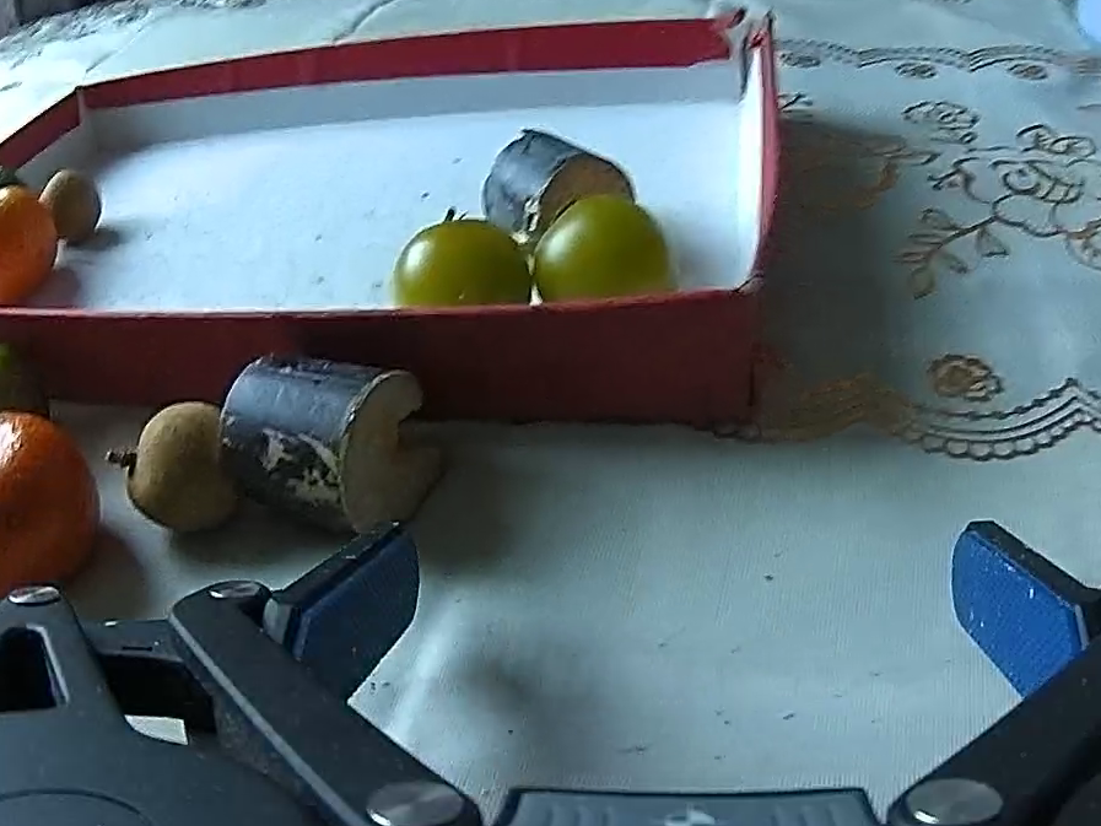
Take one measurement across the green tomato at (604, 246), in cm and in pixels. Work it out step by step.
Real size ≈ 3.1 cm
Edges: (535, 252), (666, 241)
Size in pixels = sqrt((666 - 535)^2 + (252 - 241)^2) = 131 px
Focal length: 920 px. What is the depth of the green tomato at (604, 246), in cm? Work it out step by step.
Distance from the camera = focal length * real size / size in pixels = 920 * 3.1 / 131 = 21.8 cm
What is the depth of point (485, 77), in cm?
34.7
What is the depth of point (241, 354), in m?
0.192
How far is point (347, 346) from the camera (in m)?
0.189
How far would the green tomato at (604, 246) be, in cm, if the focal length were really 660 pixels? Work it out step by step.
Distance from the camera = focal length * real size / size in pixels = 660 * 3.1 / 131 = 15.6 cm
